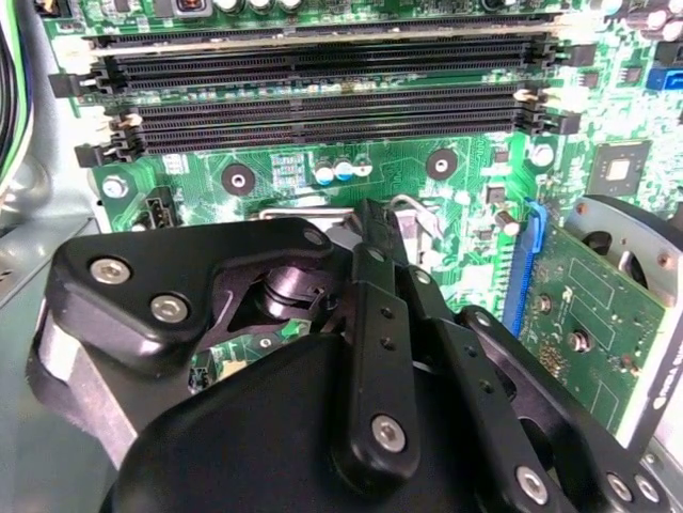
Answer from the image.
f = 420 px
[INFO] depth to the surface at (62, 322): 6.8 cm.
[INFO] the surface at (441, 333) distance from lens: 9.8 cm.
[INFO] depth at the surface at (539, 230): 15.9 cm.
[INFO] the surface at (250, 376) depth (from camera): 7.1 cm.
